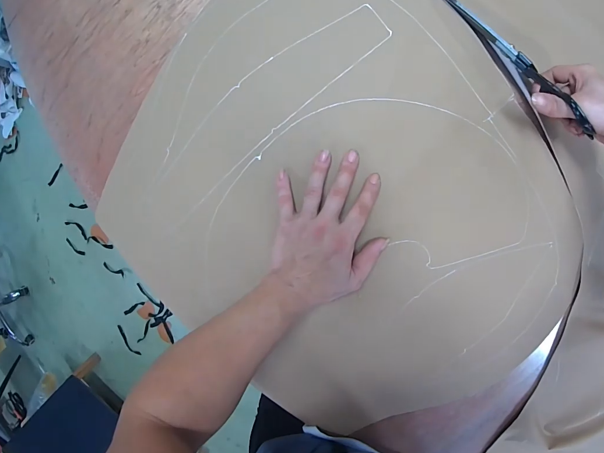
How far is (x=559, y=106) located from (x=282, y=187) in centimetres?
33.0

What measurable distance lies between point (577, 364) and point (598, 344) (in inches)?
1.99

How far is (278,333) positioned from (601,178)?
490 mm

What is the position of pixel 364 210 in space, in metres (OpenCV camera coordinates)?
(0.071, -0.018, 0.402)

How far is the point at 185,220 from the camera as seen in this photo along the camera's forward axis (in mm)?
445

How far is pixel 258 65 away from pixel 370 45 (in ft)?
0.450

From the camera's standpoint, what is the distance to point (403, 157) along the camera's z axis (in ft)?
1.341

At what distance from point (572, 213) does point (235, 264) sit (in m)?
0.468

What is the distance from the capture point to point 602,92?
10.20 inches

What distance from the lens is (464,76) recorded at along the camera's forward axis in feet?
1.245

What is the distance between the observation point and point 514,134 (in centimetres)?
39.0

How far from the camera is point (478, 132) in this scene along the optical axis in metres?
0.393

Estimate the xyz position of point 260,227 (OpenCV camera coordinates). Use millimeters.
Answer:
(-51, 1, 444)

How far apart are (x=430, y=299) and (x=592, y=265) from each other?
26.9 centimetres

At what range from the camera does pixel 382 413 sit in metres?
0.486

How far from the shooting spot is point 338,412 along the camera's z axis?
1.600ft

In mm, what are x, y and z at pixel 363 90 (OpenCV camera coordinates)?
(68, -160, 397)

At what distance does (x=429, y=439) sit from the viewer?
19.77 inches
